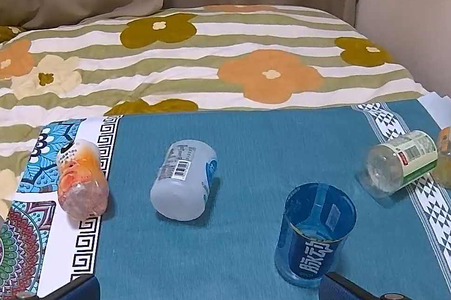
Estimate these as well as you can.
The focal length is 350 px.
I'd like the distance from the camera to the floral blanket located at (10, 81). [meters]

Roughly 0.99 meters from the viewpoint.

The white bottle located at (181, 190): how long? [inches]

Somewhere around 4 inches.

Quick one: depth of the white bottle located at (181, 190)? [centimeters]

I'd say 35 centimeters.

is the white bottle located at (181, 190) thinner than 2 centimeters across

No.

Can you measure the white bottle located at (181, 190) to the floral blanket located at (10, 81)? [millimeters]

roughly 983 millimeters

